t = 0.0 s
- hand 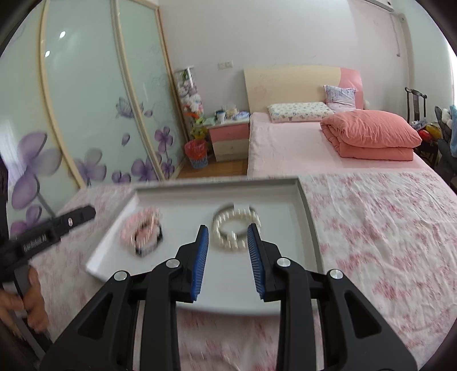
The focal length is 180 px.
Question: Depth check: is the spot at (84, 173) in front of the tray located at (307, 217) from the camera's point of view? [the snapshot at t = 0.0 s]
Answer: No

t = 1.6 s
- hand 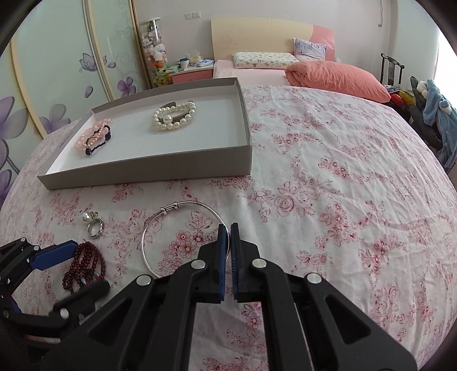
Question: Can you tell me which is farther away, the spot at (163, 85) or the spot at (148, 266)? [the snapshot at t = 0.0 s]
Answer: The spot at (163, 85) is deeper.

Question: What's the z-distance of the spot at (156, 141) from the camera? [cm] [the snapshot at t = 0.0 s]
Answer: I'd estimate 163 centimeters.

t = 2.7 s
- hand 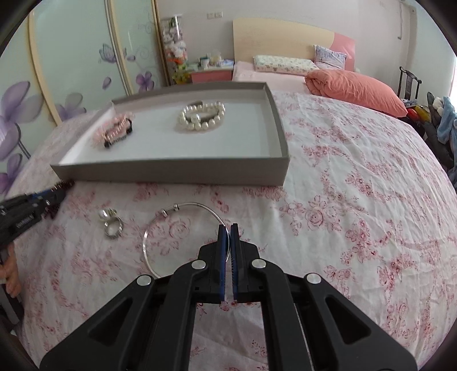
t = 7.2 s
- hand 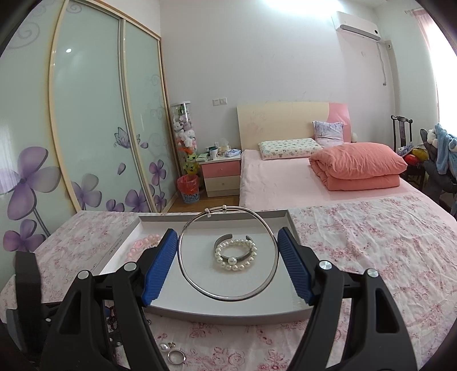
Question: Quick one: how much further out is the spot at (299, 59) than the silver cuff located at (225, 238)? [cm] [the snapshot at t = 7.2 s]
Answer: 136 centimeters behind.

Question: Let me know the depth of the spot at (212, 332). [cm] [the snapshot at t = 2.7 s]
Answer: Its depth is about 8 centimeters.

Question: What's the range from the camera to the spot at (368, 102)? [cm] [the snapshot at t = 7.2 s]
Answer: Around 171 centimeters.

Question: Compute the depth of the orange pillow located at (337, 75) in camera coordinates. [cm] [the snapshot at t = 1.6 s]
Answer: 76 centimeters or so.

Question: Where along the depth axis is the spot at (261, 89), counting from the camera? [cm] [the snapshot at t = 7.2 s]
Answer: That's 190 centimeters.

